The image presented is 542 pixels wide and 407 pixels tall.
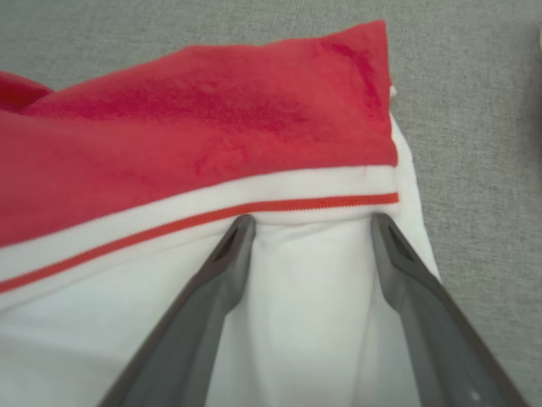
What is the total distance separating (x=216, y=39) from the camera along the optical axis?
0.139 m

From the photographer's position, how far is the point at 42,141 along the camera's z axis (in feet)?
0.383

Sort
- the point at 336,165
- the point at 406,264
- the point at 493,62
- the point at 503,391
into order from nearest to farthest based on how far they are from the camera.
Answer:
the point at 503,391 < the point at 406,264 < the point at 336,165 < the point at 493,62

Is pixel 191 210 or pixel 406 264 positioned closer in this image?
pixel 406 264

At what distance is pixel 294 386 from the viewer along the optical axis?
0.306 ft

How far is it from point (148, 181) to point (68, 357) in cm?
6.4

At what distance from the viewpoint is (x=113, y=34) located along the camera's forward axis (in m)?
0.144

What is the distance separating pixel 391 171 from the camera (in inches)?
4.21

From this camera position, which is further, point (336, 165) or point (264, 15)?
point (264, 15)

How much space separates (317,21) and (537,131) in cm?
11.3

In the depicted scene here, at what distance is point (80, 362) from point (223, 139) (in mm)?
90

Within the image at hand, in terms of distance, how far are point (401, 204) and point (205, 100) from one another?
3.30 inches

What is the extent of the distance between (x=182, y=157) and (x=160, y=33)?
73 millimetres

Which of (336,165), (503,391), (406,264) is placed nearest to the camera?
(503,391)

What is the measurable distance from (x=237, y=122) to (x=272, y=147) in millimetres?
17

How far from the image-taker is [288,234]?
0.351 feet

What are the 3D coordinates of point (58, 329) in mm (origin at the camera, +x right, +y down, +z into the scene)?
(-72, 43, 106)

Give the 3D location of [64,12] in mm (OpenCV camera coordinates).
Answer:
(-104, -97, 153)

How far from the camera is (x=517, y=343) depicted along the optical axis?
89 mm

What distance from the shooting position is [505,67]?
126mm

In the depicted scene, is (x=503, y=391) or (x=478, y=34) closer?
(x=503, y=391)

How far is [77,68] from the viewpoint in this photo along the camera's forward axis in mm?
138

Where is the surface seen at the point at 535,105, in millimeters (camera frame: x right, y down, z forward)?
(120, -44, 118)
